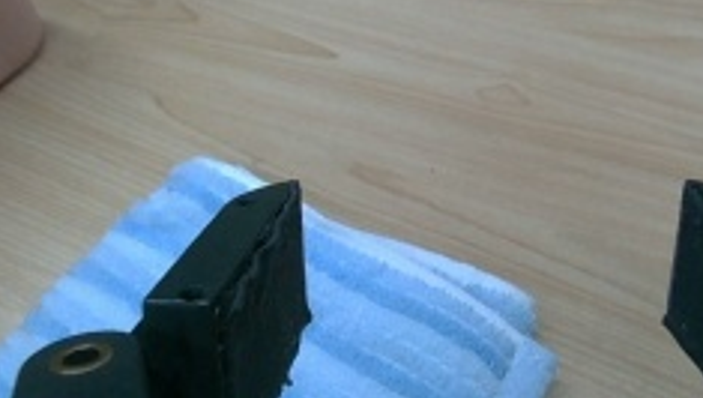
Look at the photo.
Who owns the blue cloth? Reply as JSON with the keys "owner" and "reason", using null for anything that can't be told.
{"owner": null, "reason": "The photo doesn't show who owns the cloth, so I can't tell."}
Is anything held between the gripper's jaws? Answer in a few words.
No, nothing is held.
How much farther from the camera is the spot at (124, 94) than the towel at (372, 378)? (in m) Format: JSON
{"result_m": 0.105}
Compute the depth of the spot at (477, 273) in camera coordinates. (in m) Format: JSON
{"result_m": 0.188}
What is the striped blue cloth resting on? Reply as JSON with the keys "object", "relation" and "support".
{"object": "striped blue cloth", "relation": "on", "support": "wood-grain surface"}
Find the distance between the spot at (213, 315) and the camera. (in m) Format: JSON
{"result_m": 0.069}
